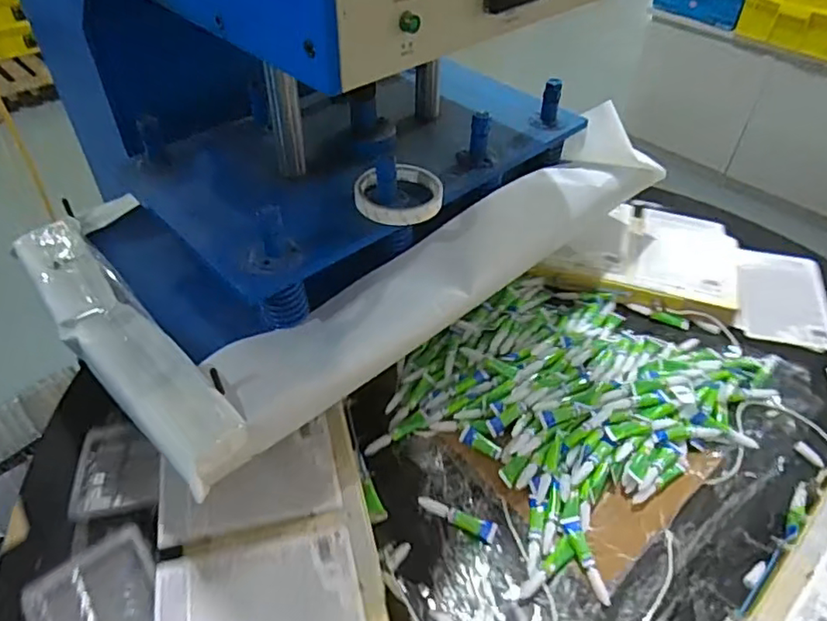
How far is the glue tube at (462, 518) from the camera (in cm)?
60.3
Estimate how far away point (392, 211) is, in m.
0.594
